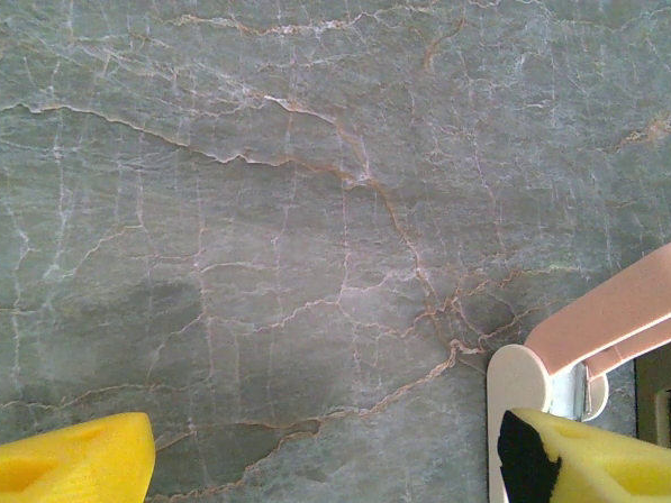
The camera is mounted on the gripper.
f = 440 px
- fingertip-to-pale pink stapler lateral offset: Right: 7.7 centimetres
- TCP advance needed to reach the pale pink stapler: 2.7 centimetres
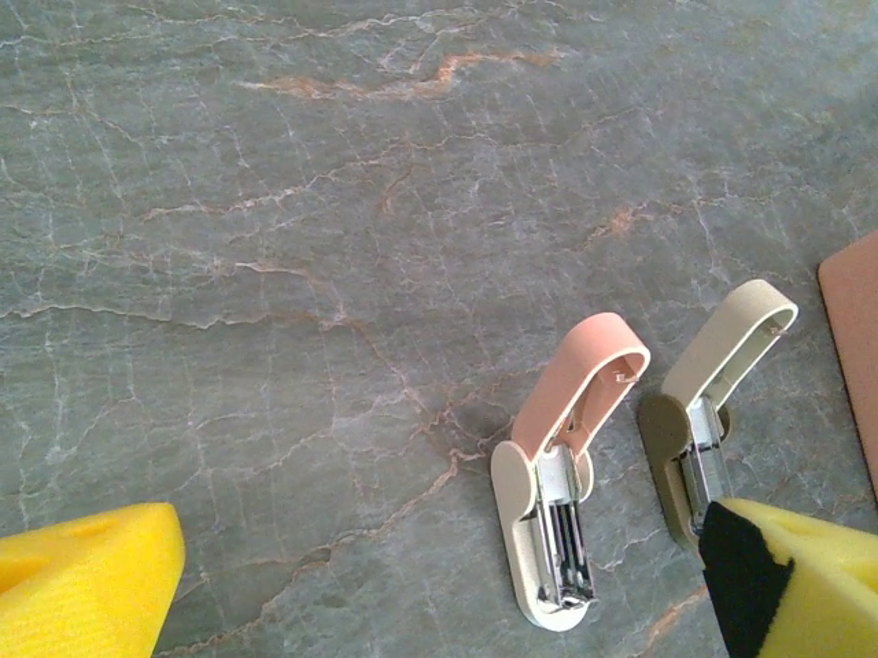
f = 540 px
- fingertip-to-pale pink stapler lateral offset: Right: 3.5 centimetres
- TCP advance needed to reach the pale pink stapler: 7.8 centimetres
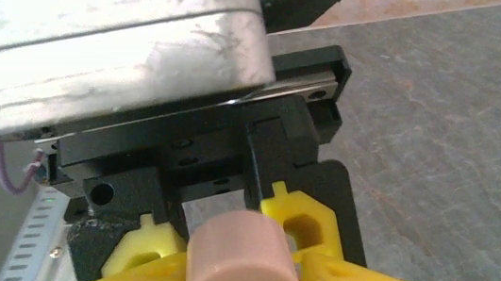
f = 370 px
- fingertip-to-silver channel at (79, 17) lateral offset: Left: 2.0 centimetres
